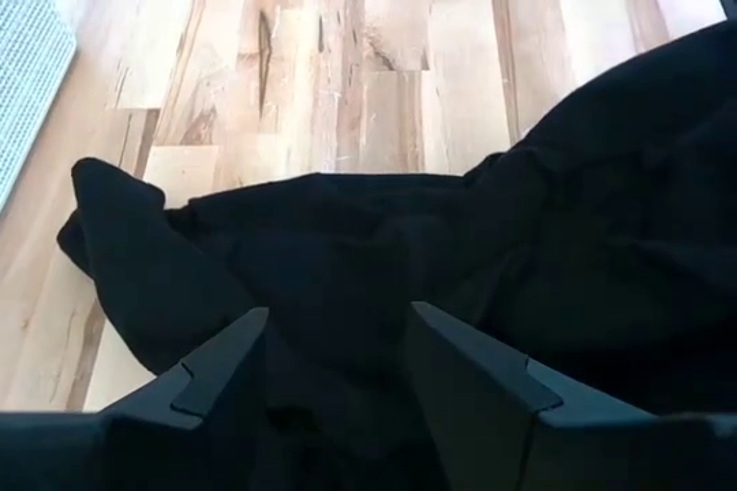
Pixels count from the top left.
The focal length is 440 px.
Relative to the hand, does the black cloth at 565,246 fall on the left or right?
Right.
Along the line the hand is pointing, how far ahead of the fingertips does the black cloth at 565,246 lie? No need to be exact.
Around 7 centimeters.
